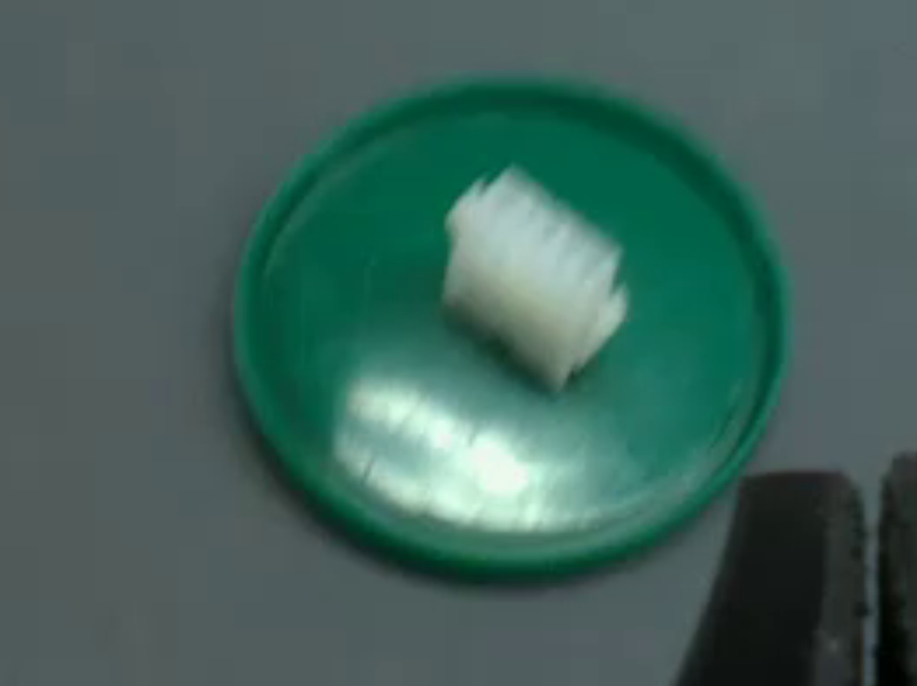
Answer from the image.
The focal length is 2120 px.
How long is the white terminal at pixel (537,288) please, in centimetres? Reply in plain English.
Along its longest axis, the white terminal at pixel (537,288) measures 3.3 cm.
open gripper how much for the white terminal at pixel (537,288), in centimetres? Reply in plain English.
Edge to edge, the white terminal at pixel (537,288) spans 2.3 cm.
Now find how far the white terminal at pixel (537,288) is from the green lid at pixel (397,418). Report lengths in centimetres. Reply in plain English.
The 3D distance between the green lid at pixel (397,418) and the white terminal at pixel (537,288) comes to 2.9 cm.
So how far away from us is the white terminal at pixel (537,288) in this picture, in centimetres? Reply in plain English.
The white terminal at pixel (537,288) appears at a camera distance of 32.6 cm.
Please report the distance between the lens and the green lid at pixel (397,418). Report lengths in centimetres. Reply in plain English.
The green lid at pixel (397,418) has a depth from the camera of 32.8 cm.
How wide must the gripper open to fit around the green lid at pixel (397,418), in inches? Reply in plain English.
The true width of the green lid at pixel (397,418) is 3.4 in.
